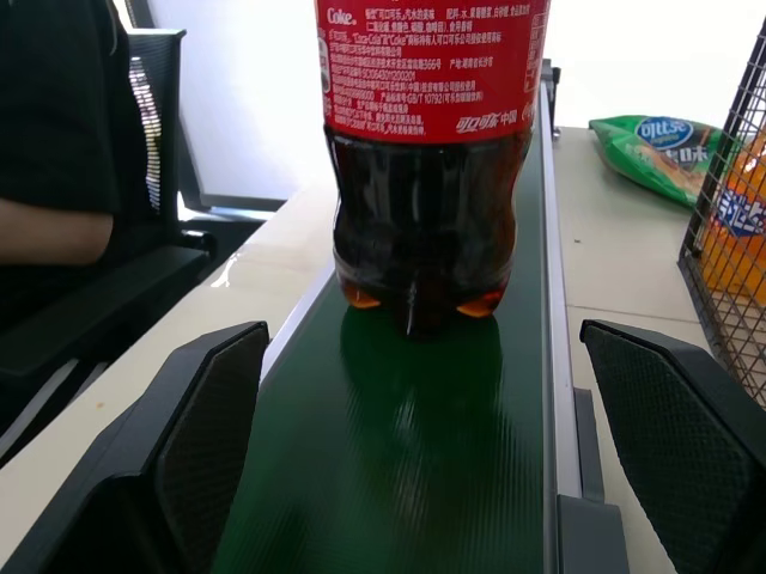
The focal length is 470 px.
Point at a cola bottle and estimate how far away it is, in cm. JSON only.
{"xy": [429, 83], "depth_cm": 11.4}
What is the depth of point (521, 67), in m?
0.117
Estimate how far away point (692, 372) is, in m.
0.070
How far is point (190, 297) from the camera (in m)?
0.320
